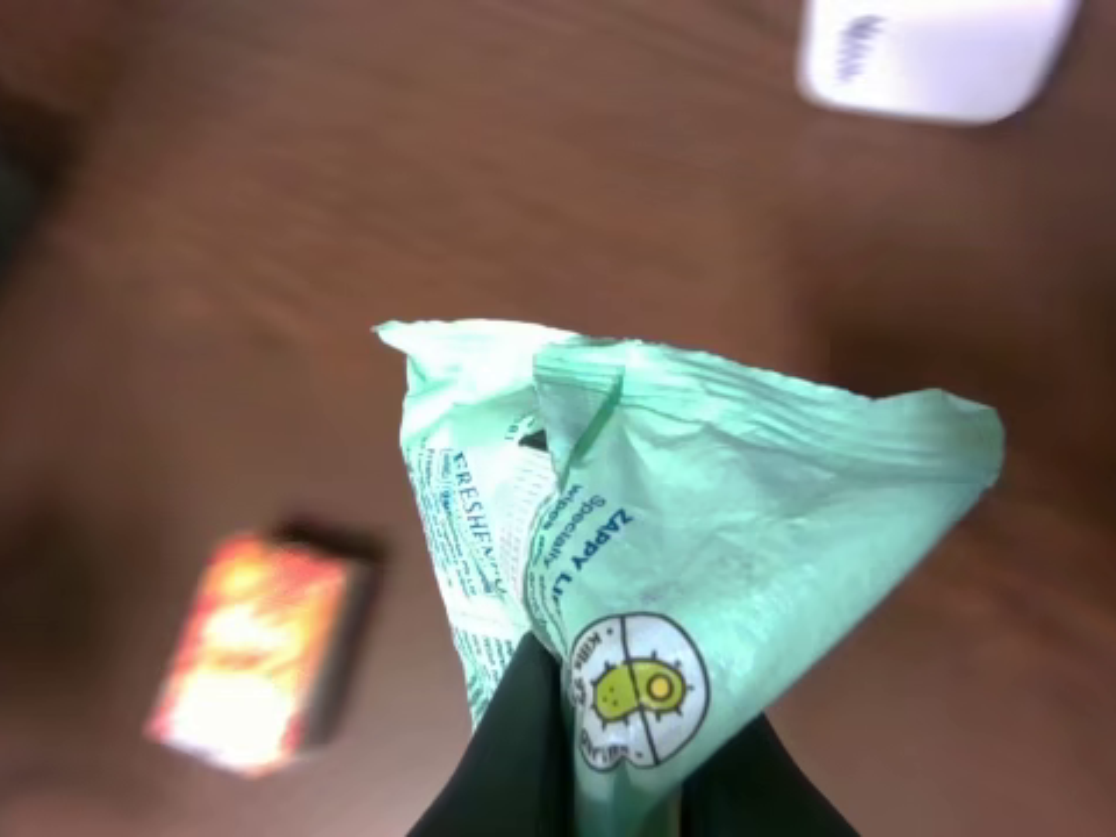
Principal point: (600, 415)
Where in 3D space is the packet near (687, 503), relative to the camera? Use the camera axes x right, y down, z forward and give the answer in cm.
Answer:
(0.9, 0.9, 8.1)
